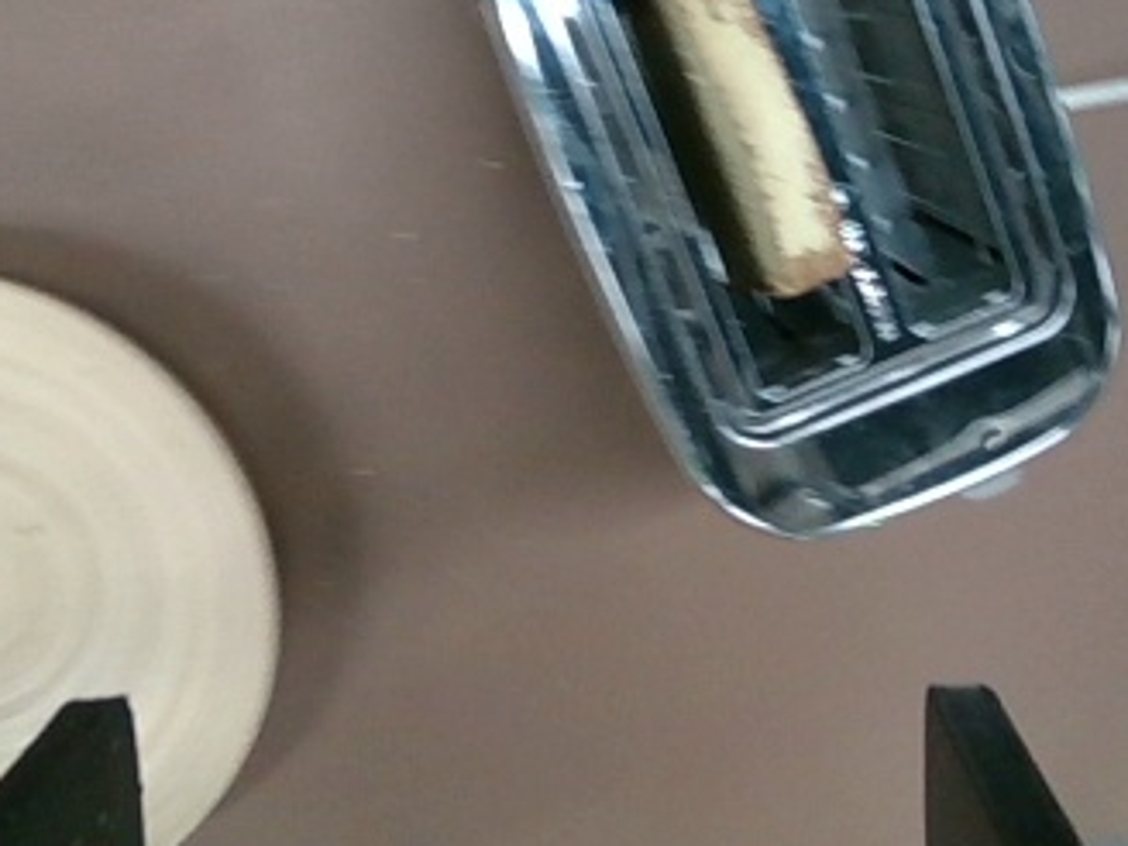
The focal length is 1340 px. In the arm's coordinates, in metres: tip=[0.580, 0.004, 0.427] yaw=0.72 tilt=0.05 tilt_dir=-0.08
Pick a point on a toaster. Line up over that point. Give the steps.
Toaster: at (1029, 259)
Going straight down, the gripper lands at: (559, 221)
Gap right in the image ≈ 0.155 m
Gap up in the image ≈ 0.009 m (measured in the arm's xy plane; from this camera angle, the point appears below the landing spot)
Image right, in the arm's axes = (cos(yaw), sin(yaw)) = (cos(0.72), sin(0.72)) = (0.752, 0.659)
Image up, in the arm's axes = (-sin(yaw), cos(yaw)) = (-0.659, 0.752)
Move = gap right × image right + gap up × image up = 0.155 × (0.752, 0.659) + 0.009 × (-0.659, 0.752) = (0.111, 0.109) m
Goal = tip + move = (0.580, 0.004) + (0.111, 0.109) = (0.691, 0.113) m
Length of the move = √(0.111² + 0.109²) = 0.156 m
Lined up before moving (within 0.02 m)? 0.156 ≥ 0.02, so no
